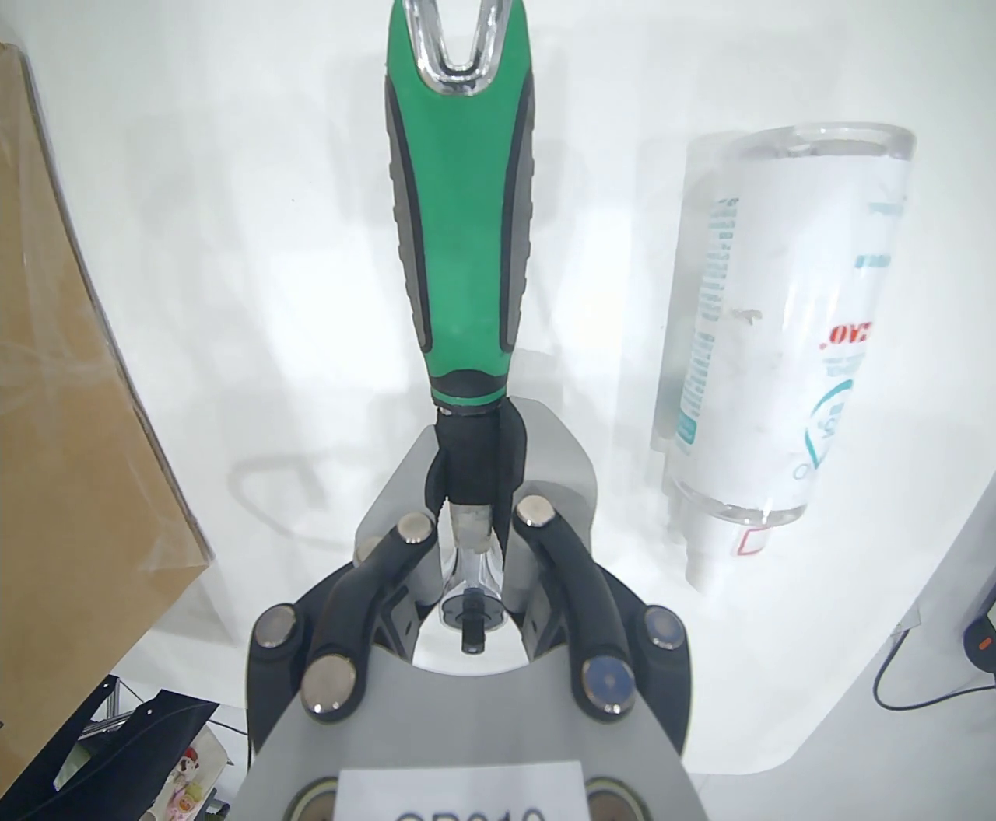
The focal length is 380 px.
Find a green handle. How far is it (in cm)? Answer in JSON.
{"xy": [461, 141], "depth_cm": 6.2}
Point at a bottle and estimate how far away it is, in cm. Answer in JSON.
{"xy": [804, 218], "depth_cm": 7.5}
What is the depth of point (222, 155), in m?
0.12
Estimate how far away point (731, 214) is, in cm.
8.7
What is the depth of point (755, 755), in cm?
22.1
